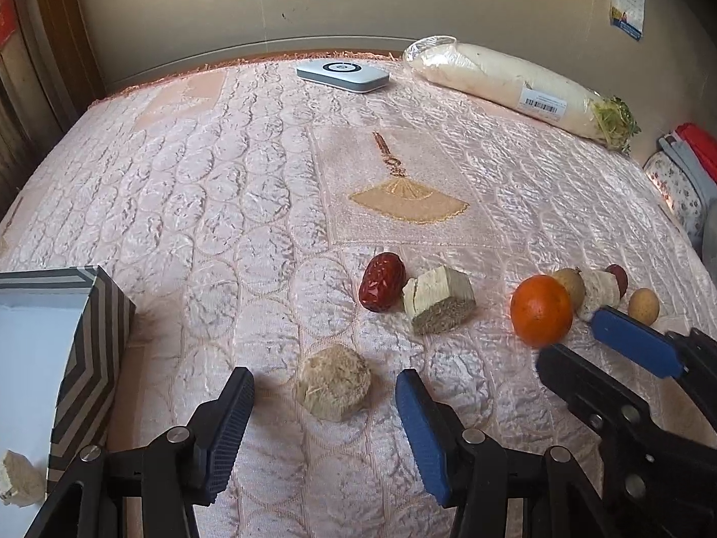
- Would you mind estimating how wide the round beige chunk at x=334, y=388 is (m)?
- Around 0.027 meters across.
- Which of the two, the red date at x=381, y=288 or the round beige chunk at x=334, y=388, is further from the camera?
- the red date
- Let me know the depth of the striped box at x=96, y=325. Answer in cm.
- It's roughly 10.7 centimeters from the lens.
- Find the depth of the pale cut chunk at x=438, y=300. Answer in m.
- It's roughly 0.116 meters from the lens.
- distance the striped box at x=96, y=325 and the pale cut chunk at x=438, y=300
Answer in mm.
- Roughly 141 millimeters.
